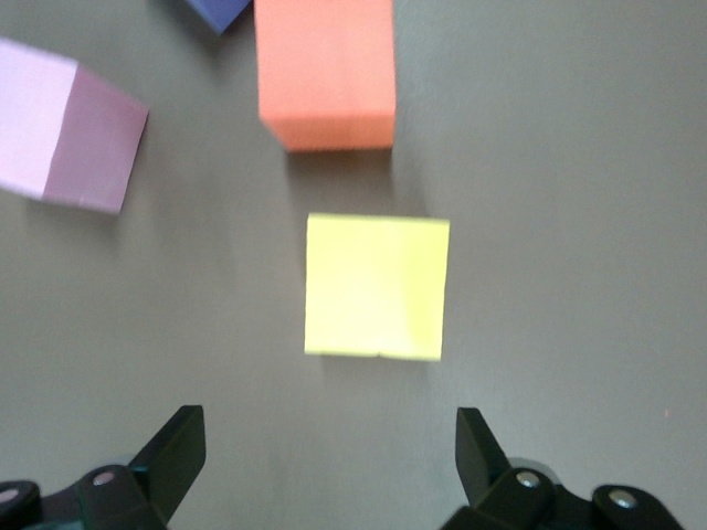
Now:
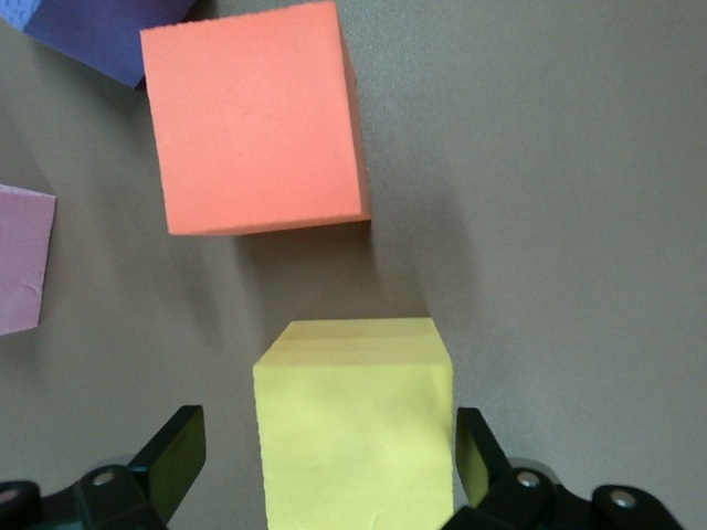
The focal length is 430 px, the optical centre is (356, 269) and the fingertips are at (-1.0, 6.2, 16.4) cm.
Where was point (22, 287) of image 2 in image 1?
[118, 173]
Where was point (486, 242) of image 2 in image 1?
[478, 171]
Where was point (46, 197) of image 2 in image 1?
[142, 106]
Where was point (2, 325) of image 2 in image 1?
[102, 197]
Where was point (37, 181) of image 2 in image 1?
[135, 97]
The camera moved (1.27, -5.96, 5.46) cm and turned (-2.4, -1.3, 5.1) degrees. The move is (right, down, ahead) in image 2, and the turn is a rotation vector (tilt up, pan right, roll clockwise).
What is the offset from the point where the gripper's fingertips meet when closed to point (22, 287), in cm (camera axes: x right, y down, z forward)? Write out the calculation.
Match in image 1: (118, 173)
Lens distortion: small
Without the rotation = (118, 173) rotated by (2.4, 1.3, -5.1) degrees = (120, 176)
Disparity in y = 176 - 287 = -111 px
Pixels from centre = 176 - 269 = -93 px
Depth = (focal length × move down - pixels from centre × move ahead) / disparity = (430 × (-5.96) - (-93) × 5.46) / (-111) = (-2562.8 - (-507.78)) / (-111) = -2055.02 / (-111) = 18.5 cm
Right of the camera ≈ -14.6 cm
Down from the camera ≈ 0.8 cm
From the fingertips = (right, down, depth) - fingertips = (-14.6, 0.8, 18.5) - (-1.0, 6.2, 16.4) = (-13.6, -5.4, 2.1) cm
Would the fingertips close on that exact spot? no
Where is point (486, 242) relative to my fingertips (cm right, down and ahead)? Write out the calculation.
Match in image 1: (478, 171)
Lens distortion: small
Without the rotation = (478, 171) rotated by (2.4, 1.3, -5.1) degrees = (480, 140)
Disparity in y = 140 - 242 = -102 px
Pixels from centre = 140 - 269 = -129 px
Depth = (focal length × move down - pixels from centre × move ahead) / disparity = (430 × (-5.96) - (-129) × 5.46) / (-102) = (-2562.8 - (-704.34)) / (-102) = -1858.46 / (-102) = 18.2 cm
Right of the camera = (x - centre x) × depth / focal length = (486 - 356) × 18.2 / 430 = 5.5 cm
Down from the camera = (y - centre y) × depth / focal length = (242 - 269) × 18.2 / 430 = -1.1 cm
From the fingertips = (right, down, depth) - fingertips = (5.5, -1.1, 18.2) - (-1.0, 6.2, 16.4) = (6.5, -7.3, 1.8) cm
Would the fingertips close on that exact spot? no
